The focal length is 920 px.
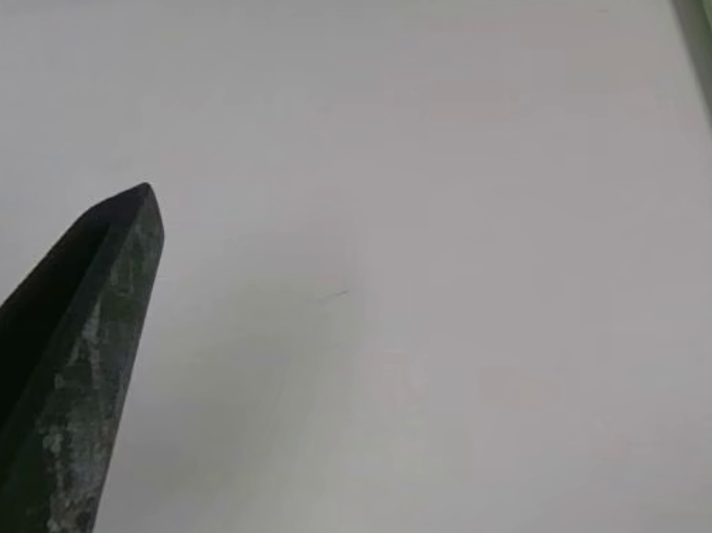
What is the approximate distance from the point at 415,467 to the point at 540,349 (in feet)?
0.180

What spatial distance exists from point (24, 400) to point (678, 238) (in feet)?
0.836

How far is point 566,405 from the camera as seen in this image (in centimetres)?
28.8

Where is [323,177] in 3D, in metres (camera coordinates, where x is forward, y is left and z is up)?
(0.317, 0.011, 0.031)

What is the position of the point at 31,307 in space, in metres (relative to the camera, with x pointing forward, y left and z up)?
(0.100, 0.034, -0.004)

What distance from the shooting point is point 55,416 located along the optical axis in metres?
0.091

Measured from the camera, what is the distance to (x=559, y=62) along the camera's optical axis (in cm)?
32.1

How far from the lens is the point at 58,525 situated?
9.2 cm

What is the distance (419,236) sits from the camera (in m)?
0.308

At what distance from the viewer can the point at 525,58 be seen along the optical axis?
1.059 ft

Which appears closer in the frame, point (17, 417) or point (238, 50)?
point (17, 417)

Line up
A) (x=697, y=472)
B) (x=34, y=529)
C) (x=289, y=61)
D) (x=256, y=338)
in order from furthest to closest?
1. (x=289, y=61)
2. (x=256, y=338)
3. (x=697, y=472)
4. (x=34, y=529)

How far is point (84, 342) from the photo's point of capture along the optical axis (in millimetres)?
99

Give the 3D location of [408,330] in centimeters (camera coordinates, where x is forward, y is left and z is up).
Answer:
(29.9, -1.8, -2.1)

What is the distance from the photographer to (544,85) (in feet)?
1.048

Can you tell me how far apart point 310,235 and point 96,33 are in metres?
0.113

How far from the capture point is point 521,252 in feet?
0.995

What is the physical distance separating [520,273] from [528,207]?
0.024m

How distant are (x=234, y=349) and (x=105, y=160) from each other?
0.083 metres

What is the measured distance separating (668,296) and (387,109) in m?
0.116

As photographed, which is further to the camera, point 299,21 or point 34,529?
point 299,21

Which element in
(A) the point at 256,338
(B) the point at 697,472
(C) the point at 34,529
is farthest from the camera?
(A) the point at 256,338

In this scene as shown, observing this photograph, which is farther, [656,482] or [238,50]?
[238,50]
